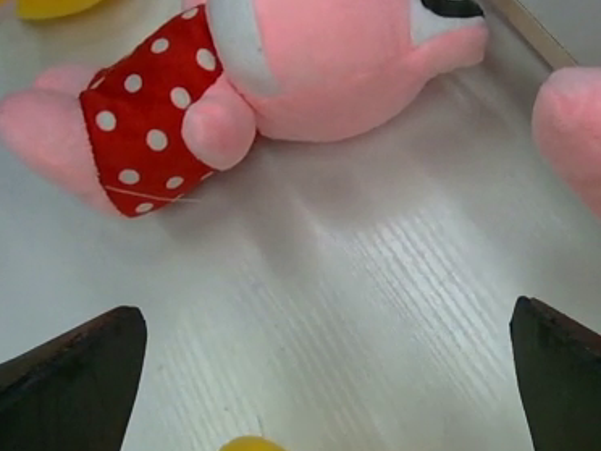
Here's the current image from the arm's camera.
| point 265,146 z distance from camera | 31.6 cm |
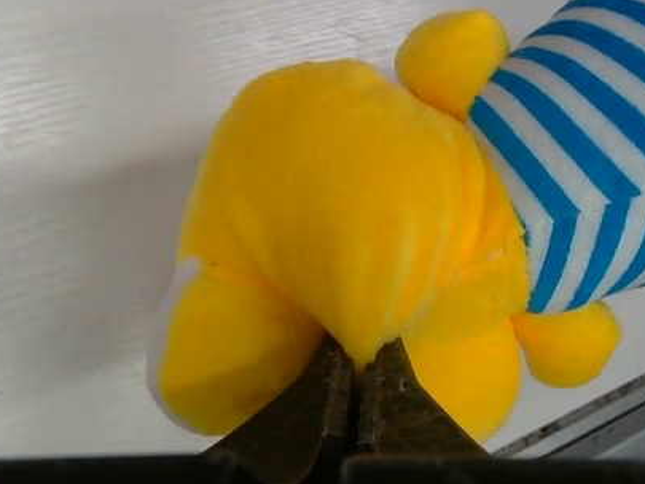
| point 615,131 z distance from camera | 13.1 cm |
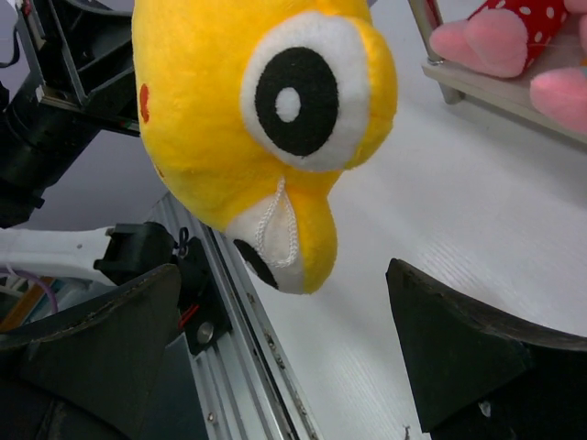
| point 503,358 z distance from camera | 6.6 cm |
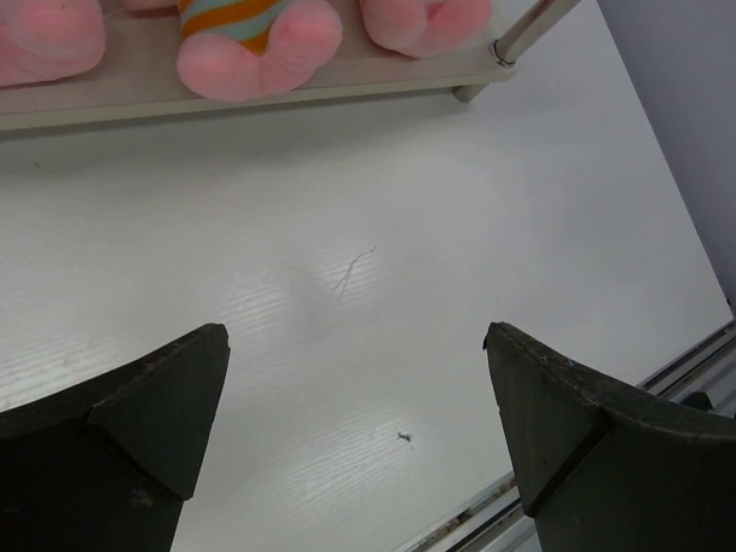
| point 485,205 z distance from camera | 47.4 cm |
